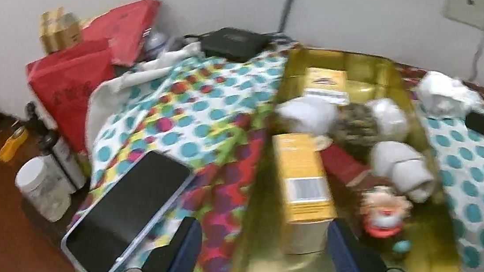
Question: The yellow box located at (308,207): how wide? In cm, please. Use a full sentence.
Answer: A gripper closing on the yellow box located at (308,207) needs an opening of about 3.4 cm.

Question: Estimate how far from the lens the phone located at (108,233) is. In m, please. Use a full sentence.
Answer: The phone located at (108,233) sits 0.211 m from the camera.

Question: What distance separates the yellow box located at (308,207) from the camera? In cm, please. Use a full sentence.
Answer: The range from the camera to the yellow box located at (308,207) is 17.6 cm.

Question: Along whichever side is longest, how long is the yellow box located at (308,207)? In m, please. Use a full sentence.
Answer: The longest side of the yellow box located at (308,207) is approximately 0.097 m.

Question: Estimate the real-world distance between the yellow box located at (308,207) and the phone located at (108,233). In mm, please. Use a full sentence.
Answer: From the yellow box located at (308,207) to the phone located at (108,233) it is 181 mm.

